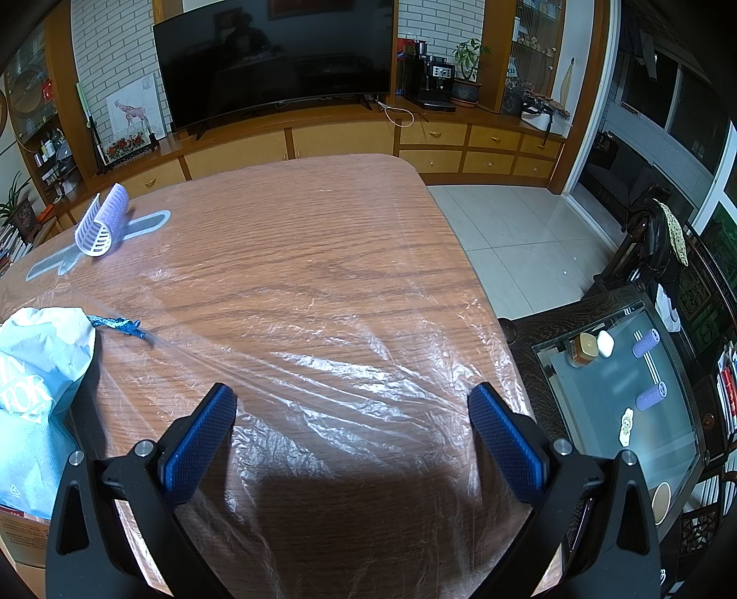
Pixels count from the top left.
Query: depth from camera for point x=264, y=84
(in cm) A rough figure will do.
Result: 107cm
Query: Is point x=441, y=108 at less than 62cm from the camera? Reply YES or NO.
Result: NO
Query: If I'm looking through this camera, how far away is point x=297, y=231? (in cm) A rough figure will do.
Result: 18cm
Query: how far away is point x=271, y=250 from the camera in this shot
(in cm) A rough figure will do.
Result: 17cm
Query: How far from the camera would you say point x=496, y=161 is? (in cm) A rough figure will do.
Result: 156cm
